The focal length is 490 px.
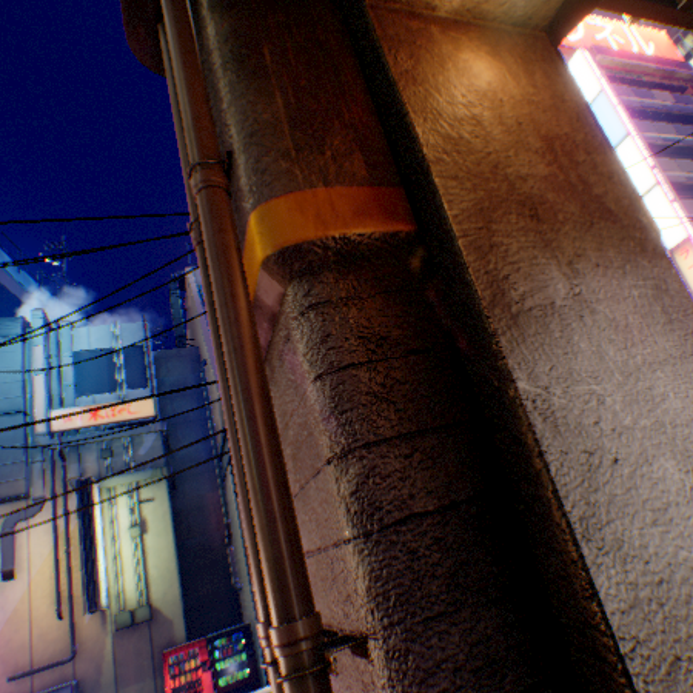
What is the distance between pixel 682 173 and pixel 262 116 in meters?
34.6

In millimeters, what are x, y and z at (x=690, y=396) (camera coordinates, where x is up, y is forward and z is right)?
(-271, 2503, 1867)

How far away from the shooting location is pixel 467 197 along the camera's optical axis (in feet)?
8.84

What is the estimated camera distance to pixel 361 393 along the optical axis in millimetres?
2483

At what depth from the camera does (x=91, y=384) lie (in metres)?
16.9

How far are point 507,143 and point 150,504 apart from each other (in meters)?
15.7

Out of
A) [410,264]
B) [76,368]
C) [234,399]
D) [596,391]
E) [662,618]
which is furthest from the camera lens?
[76,368]

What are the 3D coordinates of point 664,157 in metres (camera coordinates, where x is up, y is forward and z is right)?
(12.69, 31.44, 21.47)

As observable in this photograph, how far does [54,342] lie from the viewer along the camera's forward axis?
17.1 meters

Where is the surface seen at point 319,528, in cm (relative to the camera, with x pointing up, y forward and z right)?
(-103, 280, -14)

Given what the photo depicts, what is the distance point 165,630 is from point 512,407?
15.5 m

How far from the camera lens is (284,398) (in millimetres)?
3263

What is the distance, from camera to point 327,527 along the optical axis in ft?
8.65

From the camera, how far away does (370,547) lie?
7.34ft

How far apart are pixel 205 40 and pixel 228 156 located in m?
1.18

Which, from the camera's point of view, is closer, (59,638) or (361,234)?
(361,234)

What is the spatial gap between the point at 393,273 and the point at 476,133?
3.42 ft

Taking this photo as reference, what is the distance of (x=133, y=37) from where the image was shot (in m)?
4.61

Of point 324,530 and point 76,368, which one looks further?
point 76,368

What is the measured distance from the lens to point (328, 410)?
2.50 meters

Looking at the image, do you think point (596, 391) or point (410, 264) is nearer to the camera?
point (596, 391)

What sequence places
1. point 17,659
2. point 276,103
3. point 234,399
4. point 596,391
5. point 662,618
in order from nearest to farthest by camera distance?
1. point 662,618
2. point 596,391
3. point 234,399
4. point 276,103
5. point 17,659

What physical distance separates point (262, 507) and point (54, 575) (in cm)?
1522
